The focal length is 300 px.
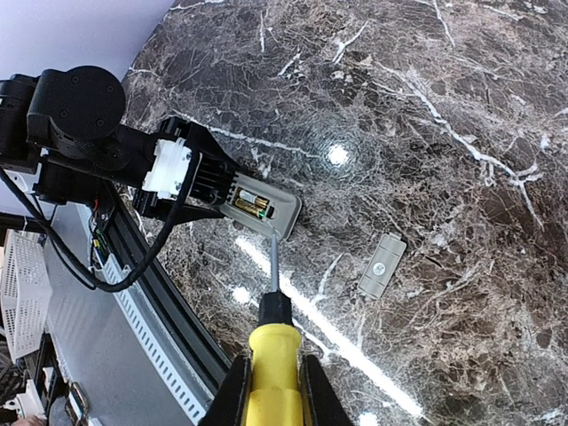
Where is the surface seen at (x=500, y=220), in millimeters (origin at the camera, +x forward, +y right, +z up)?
(208, 189, -6)

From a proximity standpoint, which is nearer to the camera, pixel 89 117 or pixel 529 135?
pixel 89 117

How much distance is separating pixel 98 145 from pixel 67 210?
56.7cm

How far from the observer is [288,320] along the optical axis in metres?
0.106

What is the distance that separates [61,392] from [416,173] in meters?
0.889

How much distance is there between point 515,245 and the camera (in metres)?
0.198

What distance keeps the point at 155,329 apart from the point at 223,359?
0.127m

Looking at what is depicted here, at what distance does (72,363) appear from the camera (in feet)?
1.752

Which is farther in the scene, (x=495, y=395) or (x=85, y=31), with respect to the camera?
(x=85, y=31)

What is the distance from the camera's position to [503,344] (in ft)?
0.620

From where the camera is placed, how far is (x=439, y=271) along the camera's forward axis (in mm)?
230

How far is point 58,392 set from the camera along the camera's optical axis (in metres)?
0.555

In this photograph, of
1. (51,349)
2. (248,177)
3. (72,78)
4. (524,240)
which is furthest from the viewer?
(51,349)

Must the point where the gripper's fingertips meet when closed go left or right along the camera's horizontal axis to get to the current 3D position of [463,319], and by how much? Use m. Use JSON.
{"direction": "right", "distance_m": 0.158}

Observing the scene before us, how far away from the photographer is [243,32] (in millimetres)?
397

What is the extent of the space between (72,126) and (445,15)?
36.8 cm

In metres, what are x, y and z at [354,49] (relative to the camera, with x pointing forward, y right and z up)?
(0.301, 0.089, 0.185)

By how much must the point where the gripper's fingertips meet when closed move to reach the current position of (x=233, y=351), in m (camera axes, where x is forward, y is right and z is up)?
(0.228, -0.048, -0.106)

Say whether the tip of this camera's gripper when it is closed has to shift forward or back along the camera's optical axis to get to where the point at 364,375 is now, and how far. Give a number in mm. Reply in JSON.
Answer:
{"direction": "forward", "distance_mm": 153}

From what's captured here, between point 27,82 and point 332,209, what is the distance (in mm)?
310

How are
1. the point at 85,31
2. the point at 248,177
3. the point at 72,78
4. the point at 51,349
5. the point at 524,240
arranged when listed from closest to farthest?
the point at 72,78
the point at 524,240
the point at 248,177
the point at 85,31
the point at 51,349

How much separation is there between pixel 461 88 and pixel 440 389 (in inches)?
10.89

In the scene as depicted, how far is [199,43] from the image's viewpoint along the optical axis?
44.9 centimetres

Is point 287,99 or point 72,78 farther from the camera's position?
point 287,99

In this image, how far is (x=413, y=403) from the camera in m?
0.218

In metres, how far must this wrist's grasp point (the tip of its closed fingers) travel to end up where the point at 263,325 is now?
0.016

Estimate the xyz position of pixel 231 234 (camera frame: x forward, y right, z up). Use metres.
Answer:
(0.348, -0.051, -0.024)
